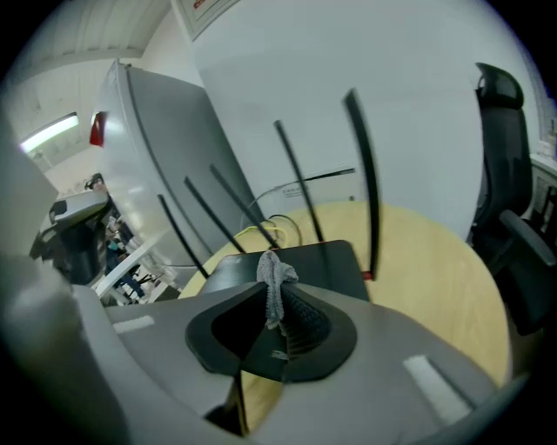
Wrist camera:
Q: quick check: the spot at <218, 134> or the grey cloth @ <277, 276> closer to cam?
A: the grey cloth @ <277, 276>
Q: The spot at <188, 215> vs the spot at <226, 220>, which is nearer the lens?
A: the spot at <188, 215>
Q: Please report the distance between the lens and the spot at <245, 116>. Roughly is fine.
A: roughly 353 millimeters
